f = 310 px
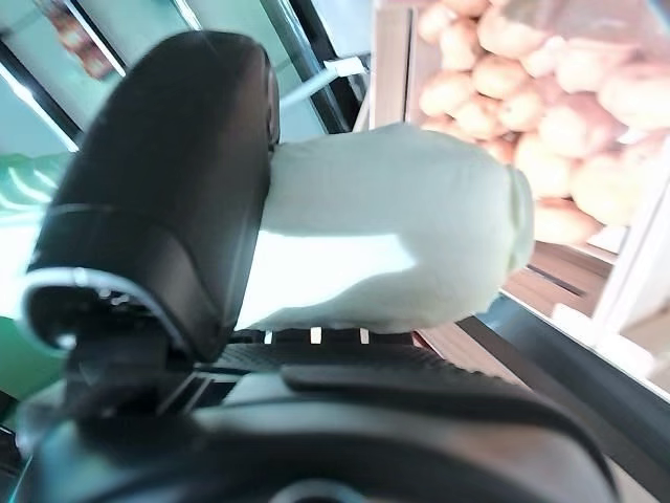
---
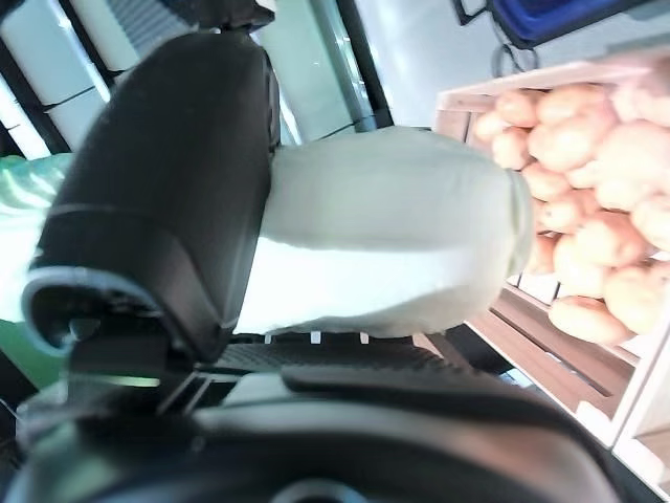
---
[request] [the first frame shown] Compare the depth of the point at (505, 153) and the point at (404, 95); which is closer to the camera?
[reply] The point at (505, 153) is the nearer one.
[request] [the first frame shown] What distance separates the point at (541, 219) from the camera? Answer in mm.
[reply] Around 412 millimetres.
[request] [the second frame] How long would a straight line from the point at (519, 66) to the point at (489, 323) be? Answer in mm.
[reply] approx 459 millimetres
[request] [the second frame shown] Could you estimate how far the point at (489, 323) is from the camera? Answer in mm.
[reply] About 539 millimetres from the camera.
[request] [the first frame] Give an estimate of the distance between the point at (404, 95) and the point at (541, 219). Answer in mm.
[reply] Around 314 millimetres.
